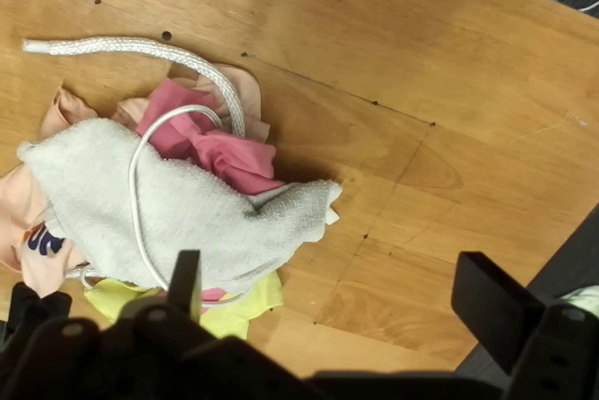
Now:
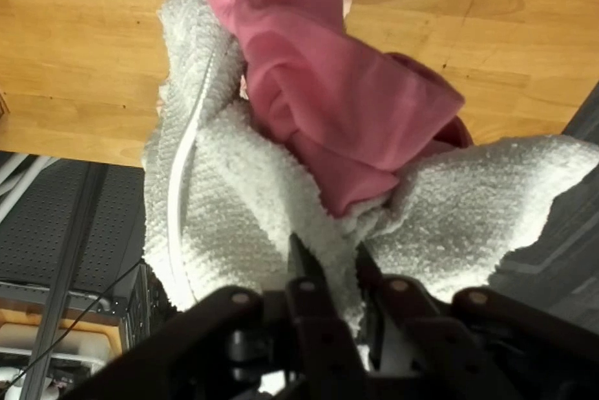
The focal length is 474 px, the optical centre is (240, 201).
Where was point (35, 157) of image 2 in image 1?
out of view
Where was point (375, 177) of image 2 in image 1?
moved
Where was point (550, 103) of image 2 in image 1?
hidden
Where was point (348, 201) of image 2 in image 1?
moved
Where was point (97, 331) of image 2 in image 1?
out of view
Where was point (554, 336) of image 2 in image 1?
on the gripper
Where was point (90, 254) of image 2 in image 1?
out of view
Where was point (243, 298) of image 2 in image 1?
on the gripper
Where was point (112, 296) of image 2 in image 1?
out of view
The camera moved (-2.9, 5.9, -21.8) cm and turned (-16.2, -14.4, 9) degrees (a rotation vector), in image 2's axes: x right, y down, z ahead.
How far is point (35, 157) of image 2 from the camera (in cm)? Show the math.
In image 1: out of view, so can't triangulate
Estimated depth ≈ 152.9 cm
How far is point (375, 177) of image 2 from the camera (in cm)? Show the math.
In image 1: it moved, so can't triangulate
Estimated depth ≈ 16.7 cm
